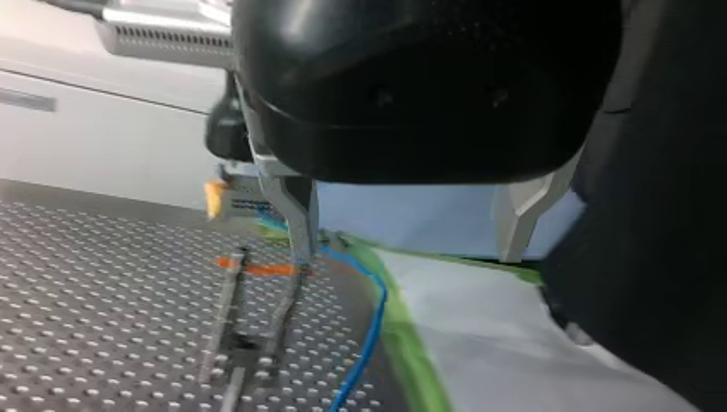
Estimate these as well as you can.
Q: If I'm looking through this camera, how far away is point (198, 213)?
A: around 25.7in
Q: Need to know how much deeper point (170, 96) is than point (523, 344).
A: around 16.9in
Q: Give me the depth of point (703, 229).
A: around 24.0in
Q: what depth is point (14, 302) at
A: around 15.7in
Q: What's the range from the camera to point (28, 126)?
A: around 38.3in
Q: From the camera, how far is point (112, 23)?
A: around 10.0in
